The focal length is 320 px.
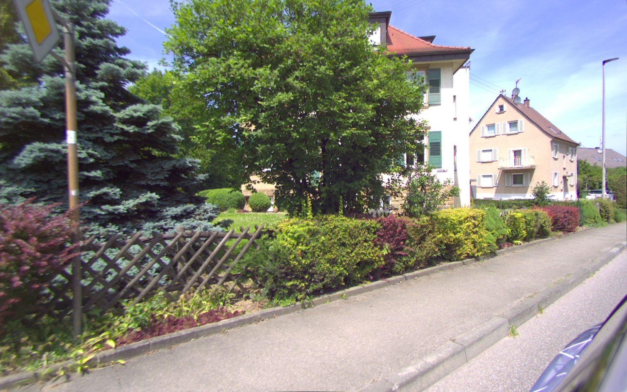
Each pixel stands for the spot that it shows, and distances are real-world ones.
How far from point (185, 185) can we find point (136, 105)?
1.33 metres

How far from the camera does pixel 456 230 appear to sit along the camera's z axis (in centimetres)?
588

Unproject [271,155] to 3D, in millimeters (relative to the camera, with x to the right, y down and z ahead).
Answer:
(-518, -481, 4403)

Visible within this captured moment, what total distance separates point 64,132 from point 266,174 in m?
2.93

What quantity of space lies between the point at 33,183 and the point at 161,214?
150 cm

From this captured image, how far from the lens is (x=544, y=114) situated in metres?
40.1

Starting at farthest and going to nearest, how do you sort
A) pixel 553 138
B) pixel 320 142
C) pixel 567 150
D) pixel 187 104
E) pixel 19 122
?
pixel 567 150 > pixel 553 138 > pixel 320 142 > pixel 187 104 > pixel 19 122

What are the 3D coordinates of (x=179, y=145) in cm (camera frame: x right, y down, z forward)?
(-208, -72, 522)

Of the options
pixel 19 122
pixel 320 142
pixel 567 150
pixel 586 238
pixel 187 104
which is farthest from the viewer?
pixel 567 150

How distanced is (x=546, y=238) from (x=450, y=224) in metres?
5.46

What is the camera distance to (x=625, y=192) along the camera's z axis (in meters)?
26.8

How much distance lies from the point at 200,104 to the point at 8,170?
2.50m

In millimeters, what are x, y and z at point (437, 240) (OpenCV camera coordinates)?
(2176, 782, 5508)

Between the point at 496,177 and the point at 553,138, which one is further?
the point at 496,177

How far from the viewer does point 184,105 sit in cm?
459

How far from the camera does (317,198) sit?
537 cm

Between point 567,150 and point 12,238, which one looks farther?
point 567,150

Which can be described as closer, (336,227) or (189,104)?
(336,227)

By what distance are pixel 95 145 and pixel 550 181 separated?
3813 cm

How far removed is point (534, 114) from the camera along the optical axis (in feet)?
113

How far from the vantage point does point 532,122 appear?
32756mm

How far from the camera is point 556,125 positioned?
38.1 metres

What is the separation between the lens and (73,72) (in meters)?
2.60
